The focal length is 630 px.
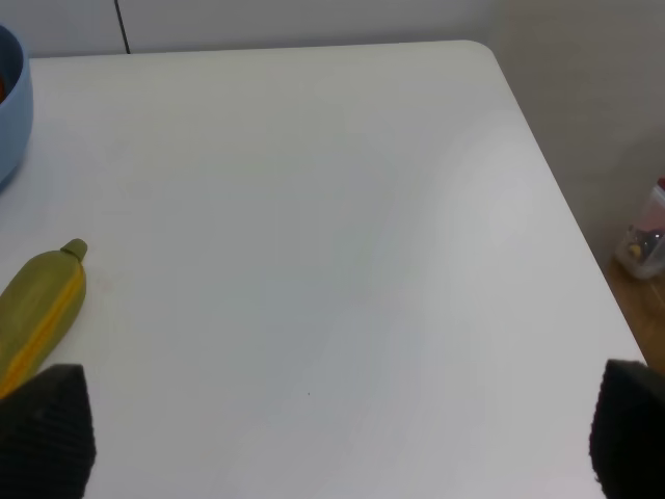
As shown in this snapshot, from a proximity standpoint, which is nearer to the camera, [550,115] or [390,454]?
[390,454]

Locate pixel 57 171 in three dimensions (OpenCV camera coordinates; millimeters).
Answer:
(-241, -69, 557)

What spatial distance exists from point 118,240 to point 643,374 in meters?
0.459

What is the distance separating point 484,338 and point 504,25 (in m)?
0.442

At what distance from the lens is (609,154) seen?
968 millimetres

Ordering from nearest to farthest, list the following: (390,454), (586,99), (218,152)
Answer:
(390,454)
(218,152)
(586,99)

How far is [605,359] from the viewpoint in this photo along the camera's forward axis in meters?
0.455

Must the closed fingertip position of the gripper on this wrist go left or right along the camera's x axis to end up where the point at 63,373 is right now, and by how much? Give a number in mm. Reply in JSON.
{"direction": "left", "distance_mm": 49}

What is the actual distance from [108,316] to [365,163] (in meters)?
0.259

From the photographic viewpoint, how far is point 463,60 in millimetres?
694

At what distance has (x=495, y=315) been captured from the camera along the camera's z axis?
18.73 inches

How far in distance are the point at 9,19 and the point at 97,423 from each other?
0.438 metres

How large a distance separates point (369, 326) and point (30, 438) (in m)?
0.377

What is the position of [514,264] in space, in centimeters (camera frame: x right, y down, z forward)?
(14.4, 1.1, 50.9)

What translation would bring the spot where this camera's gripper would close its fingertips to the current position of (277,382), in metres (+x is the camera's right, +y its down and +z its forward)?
(-0.041, 0.060, 0.312)

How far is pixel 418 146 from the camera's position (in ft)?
1.967

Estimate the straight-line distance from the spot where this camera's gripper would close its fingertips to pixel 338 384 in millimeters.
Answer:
319

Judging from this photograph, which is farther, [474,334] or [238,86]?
[238,86]

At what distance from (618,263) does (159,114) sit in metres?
1.032

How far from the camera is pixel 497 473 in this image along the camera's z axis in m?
0.398

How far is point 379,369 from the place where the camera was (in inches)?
17.42

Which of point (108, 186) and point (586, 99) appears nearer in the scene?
point (108, 186)

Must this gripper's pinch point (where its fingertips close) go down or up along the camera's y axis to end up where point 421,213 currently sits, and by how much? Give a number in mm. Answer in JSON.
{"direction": "up", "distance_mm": 61}

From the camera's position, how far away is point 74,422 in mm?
111

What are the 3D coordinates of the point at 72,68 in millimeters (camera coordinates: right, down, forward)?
(-269, -187, 655)

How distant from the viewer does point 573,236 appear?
20.92 inches

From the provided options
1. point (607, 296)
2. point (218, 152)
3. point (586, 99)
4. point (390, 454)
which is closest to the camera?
point (390, 454)
